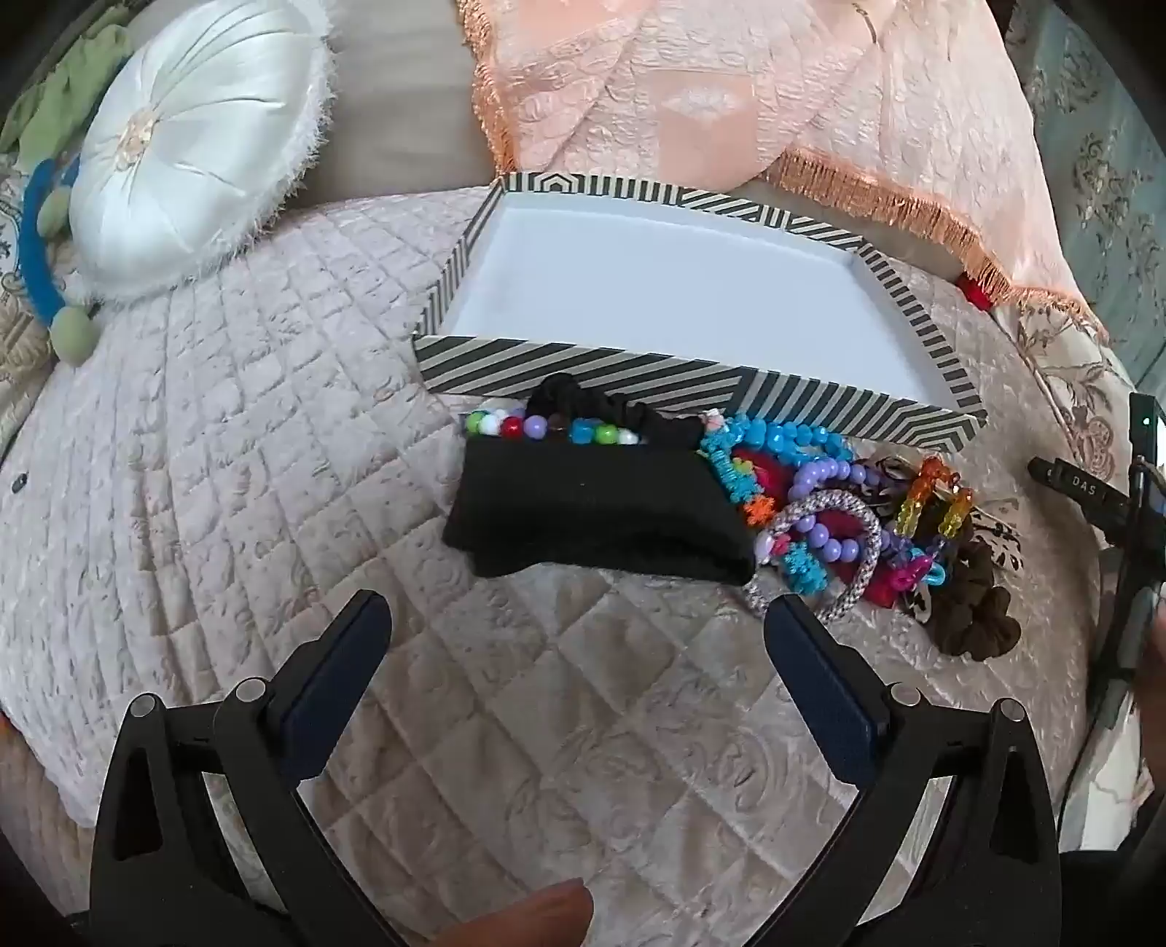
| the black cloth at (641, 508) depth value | 14.6 cm |
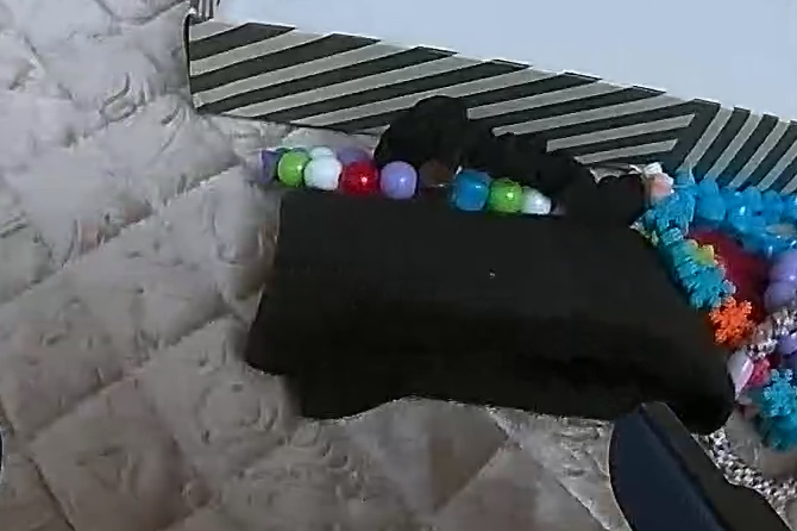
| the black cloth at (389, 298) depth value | 15.1 cm |
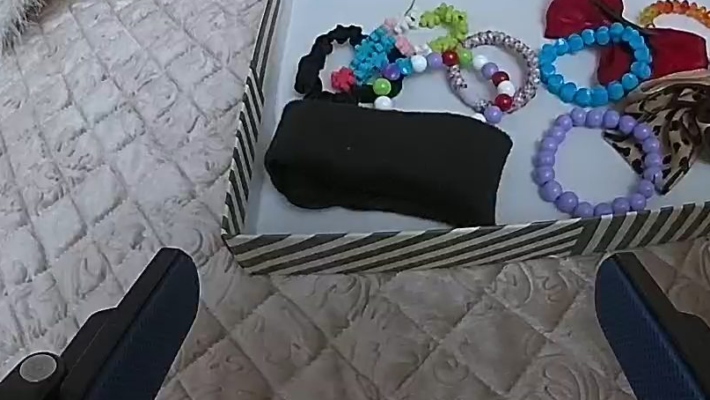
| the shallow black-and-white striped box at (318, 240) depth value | 20.8 cm |
